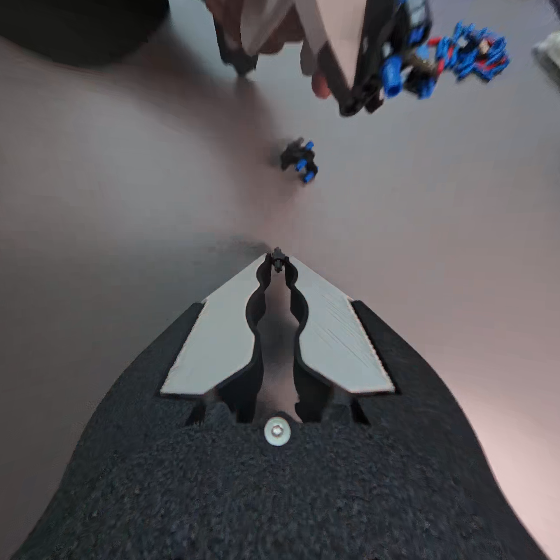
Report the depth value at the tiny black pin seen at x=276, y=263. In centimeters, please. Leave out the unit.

14.6

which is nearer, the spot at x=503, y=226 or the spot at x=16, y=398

spot at x=16, y=398

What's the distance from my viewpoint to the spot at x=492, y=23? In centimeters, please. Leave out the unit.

26.6

